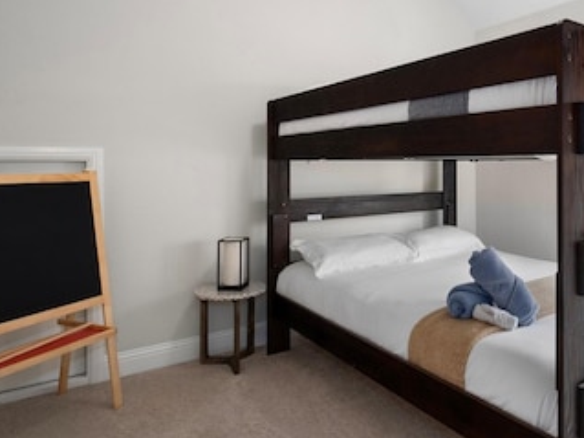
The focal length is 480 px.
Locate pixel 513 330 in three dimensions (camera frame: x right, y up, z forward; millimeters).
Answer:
(814, -410, 1673)

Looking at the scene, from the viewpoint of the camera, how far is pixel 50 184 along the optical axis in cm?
251

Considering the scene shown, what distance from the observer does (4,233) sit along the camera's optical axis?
2.37 m

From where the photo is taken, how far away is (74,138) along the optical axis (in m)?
2.79

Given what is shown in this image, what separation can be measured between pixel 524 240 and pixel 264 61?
243 cm

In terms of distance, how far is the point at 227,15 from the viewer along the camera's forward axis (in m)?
3.01

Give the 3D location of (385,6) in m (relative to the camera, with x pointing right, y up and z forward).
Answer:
(0.73, 1.66, 3.47)

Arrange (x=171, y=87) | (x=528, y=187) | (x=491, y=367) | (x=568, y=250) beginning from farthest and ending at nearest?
(x=528, y=187) > (x=171, y=87) > (x=491, y=367) > (x=568, y=250)

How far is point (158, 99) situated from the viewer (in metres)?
2.92

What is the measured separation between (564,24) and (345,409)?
1959mm

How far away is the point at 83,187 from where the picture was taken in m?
2.60

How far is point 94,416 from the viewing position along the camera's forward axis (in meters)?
2.60

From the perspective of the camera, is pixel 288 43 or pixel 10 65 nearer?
pixel 10 65

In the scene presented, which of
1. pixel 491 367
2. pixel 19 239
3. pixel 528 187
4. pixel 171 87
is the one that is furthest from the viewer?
pixel 528 187

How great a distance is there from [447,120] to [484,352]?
2.67 ft

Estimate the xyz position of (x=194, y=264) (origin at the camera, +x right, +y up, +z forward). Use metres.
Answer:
(-0.54, -0.25, 3.12)

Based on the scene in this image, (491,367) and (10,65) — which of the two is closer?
(491,367)

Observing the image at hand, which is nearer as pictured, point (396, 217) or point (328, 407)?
point (328, 407)

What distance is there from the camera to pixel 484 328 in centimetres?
172

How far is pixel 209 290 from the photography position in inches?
117

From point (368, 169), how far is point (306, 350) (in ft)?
4.37

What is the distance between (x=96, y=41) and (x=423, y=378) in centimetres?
238

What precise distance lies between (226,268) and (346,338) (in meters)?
0.92
